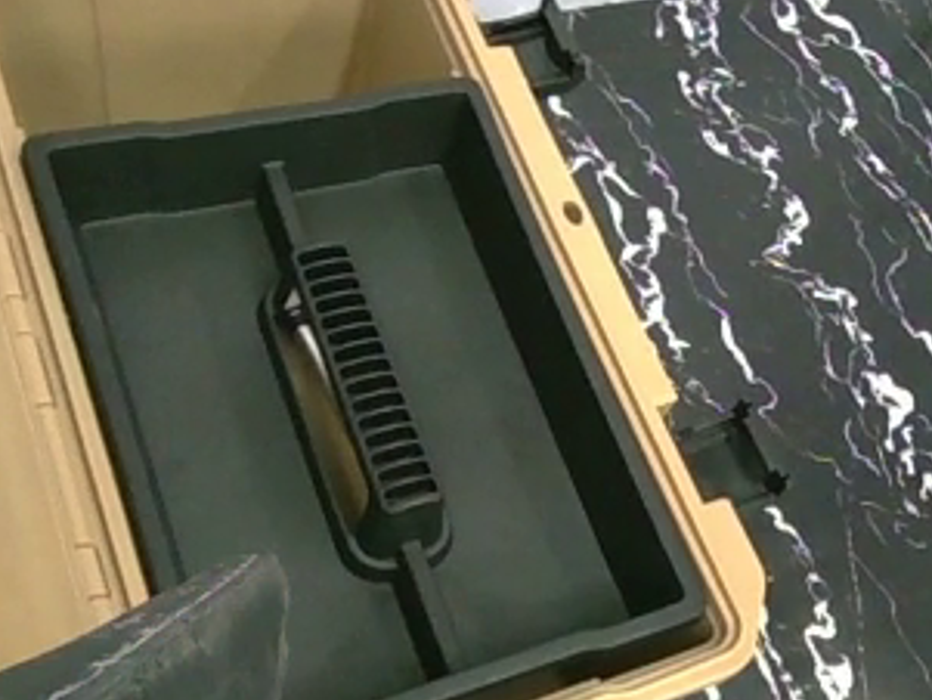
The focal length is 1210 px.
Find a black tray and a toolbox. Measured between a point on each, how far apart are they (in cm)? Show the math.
Black tray: at (487, 562), depth ≈ 52.7 cm
Toolbox: at (116, 246), depth ≈ 53.4 cm
Difference in the image plane ≈ 21.7 cm
Depth difference = 53.4 - 52.7 = 0.7 cm
Straight-line distance = √(difference in the image plane² + depth difference²) = √(21.7² + 0.7²) = 21.7 cm
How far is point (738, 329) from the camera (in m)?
0.785
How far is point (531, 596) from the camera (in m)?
0.526
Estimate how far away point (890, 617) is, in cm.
72.2
